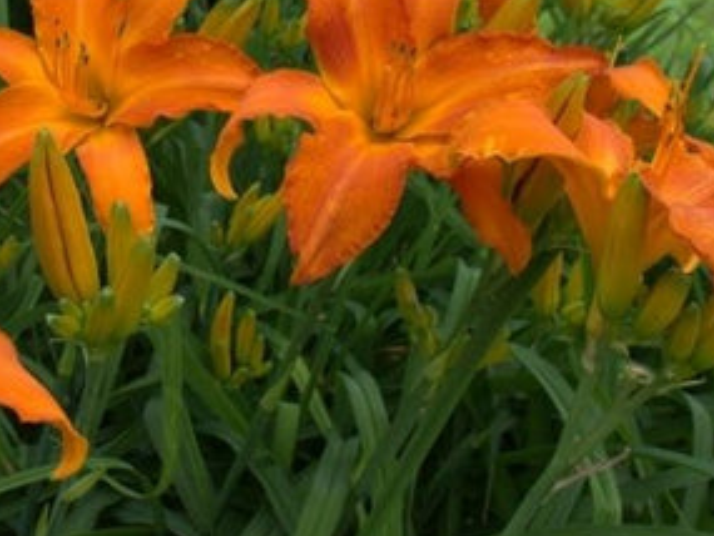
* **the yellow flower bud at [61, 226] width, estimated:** 0.7in.
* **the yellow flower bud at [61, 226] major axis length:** 2.3in.
